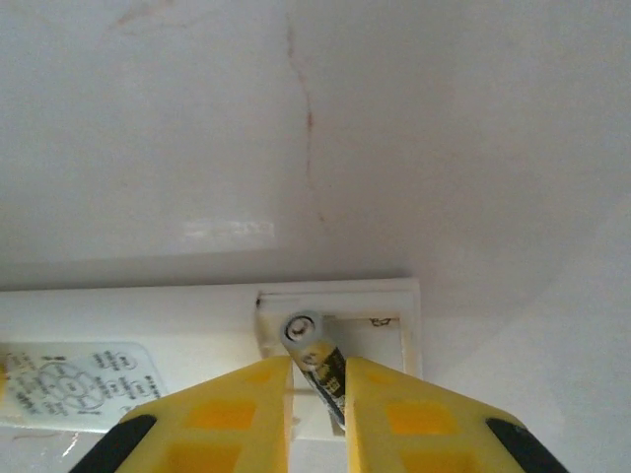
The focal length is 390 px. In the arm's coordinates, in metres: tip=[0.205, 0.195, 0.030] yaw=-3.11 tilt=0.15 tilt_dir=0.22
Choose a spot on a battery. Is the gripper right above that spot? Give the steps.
Battery: at (317, 358)
Going straight down, the gripper lands at: (319, 374)
Error right in the picture: about 0.000 m
Error up in the picture: about 0.007 m
Picture right, in the arm's axes = (cos(yaw), sin(yaw)) = (cos(-3.11), sin(-3.11)) = (-1.000, -0.032)
Picture up, in the arm's axes = (-sin(yaw), cos(yaw)) = (0.032, -1.000)
Move = error right * picture right + error up * picture up = 0.000 * (-1.000, -0.032) + 0.007 * (0.032, -1.000) = (0.000, -0.007) m
Target = tip + move = (0.205, 0.195) + (0.000, -0.007) = (0.205, 0.188) m
Distance to move = sqrt(0.000^2 + (-0.007)^2) = 0.007 m
Lined up (within 0.02 m)? 0.007 < 0.02, so yes
